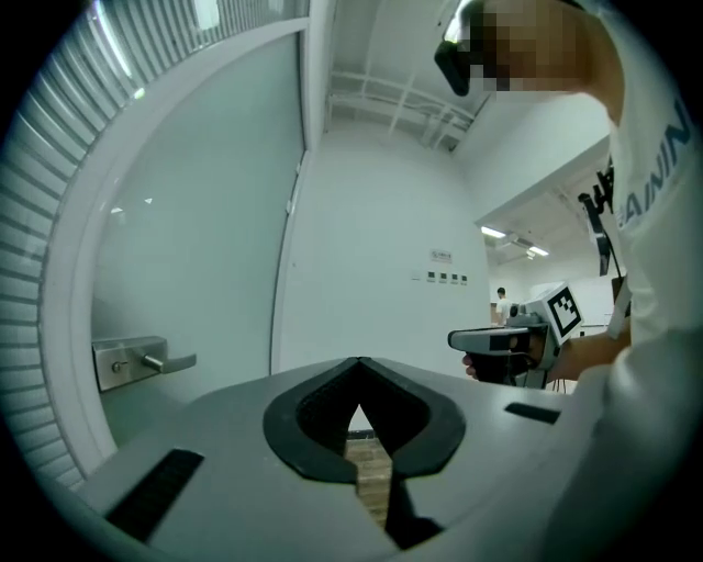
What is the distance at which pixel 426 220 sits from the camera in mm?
1420

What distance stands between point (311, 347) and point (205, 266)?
0.89 m

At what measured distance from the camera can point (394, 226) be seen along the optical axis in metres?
1.35

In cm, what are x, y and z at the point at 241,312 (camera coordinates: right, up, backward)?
(-43.5, -12.6, -57.4)

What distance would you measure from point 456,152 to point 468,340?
2.73m

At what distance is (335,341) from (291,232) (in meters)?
0.80

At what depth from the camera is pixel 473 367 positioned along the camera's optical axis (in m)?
0.20

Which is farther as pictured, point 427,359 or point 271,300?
point 427,359

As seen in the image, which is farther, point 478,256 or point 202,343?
point 478,256

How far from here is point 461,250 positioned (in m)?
1.44

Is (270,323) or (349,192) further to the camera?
(349,192)

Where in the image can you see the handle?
(148,361)

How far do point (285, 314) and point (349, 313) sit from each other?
18.04 inches

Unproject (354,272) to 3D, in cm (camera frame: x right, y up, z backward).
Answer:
(1.5, 5.6, -122.8)

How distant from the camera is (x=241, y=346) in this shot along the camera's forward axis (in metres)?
0.57

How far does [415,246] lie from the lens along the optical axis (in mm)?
1350

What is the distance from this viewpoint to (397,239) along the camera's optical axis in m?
1.33

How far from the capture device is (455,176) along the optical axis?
1.65 metres
